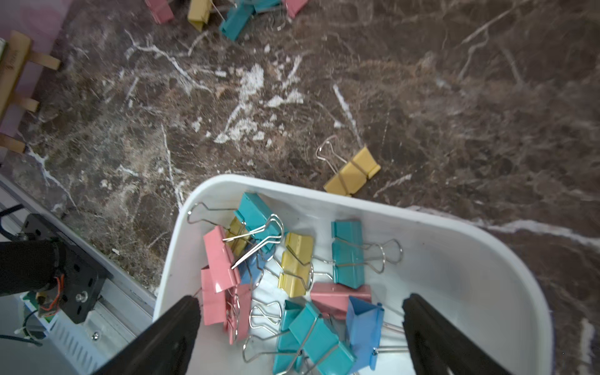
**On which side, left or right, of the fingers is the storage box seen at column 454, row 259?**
Right

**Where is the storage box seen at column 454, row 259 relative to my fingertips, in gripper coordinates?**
122 mm right, 33 mm down and 62 mm forward

